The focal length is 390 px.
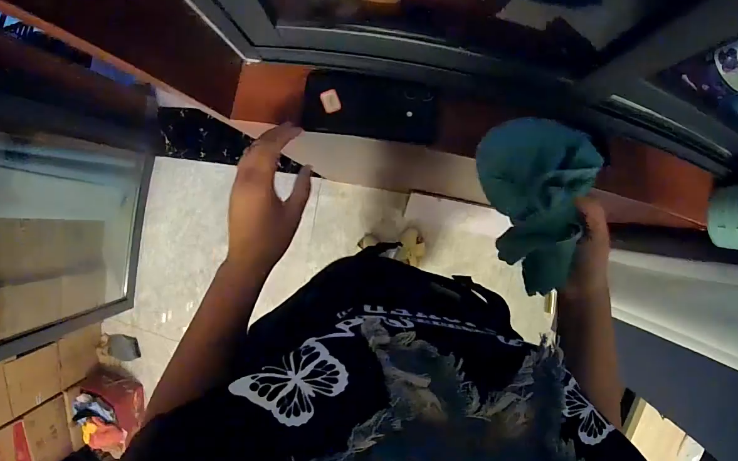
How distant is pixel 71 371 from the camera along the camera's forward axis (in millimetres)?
1213

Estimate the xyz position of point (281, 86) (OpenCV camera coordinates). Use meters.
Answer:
(-0.108, -0.182, 0.452)

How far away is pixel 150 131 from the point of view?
4.590ft

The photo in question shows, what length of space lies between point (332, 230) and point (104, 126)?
107.1cm

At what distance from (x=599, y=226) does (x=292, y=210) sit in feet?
0.99

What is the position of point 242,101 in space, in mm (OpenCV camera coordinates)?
(-160, -167, 458)

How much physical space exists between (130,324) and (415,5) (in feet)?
5.57

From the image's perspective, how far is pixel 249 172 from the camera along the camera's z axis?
0.37m

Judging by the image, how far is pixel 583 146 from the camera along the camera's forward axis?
305 mm

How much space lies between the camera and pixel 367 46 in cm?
40.0

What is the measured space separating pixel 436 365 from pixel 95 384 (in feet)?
5.81

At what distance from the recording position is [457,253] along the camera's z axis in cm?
144.1

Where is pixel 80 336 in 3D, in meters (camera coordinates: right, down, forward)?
(-1.245, 0.463, 1.279)

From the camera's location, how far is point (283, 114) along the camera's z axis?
1.490 feet

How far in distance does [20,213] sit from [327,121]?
173.9 centimetres

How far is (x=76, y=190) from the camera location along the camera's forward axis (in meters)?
1.36

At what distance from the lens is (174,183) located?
4.868ft
